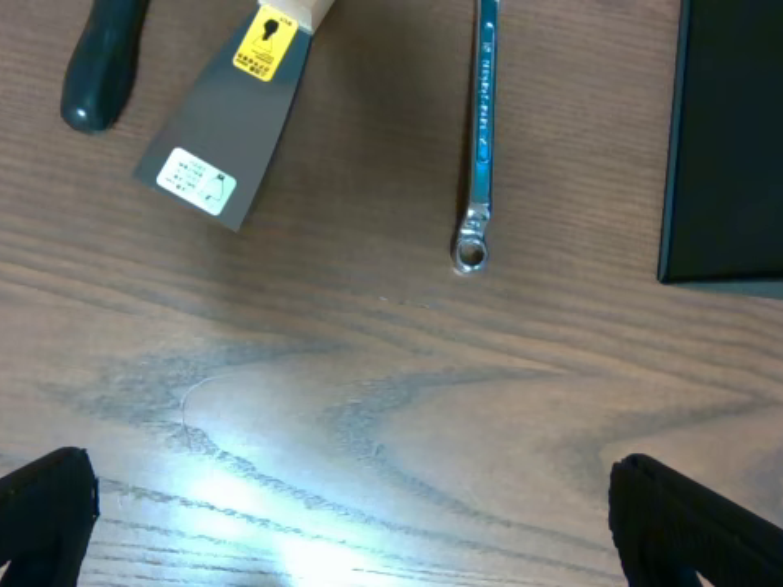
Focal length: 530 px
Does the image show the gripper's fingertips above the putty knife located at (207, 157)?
No.
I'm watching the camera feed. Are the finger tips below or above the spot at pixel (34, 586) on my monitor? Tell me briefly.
The finger tips appear above the spot at pixel (34, 586) in the image.
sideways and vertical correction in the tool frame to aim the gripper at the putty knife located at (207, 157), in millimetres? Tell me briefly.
Go 63 mm left and 25 mm up.
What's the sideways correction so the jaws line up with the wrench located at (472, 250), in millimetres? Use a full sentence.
The arm's lateral step to align the jaws with the wrench located at (472, 250) is 54 mm right.
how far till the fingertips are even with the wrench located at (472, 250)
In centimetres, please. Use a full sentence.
Only counting the approach direction, the wrench located at (472, 250) is forward of the fingertip plane by 15.5 cm.
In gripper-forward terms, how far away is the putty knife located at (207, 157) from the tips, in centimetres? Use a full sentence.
Depth-wise, along the approach, the putty knife located at (207, 157) lies in front of the fingers by 15.8 cm.
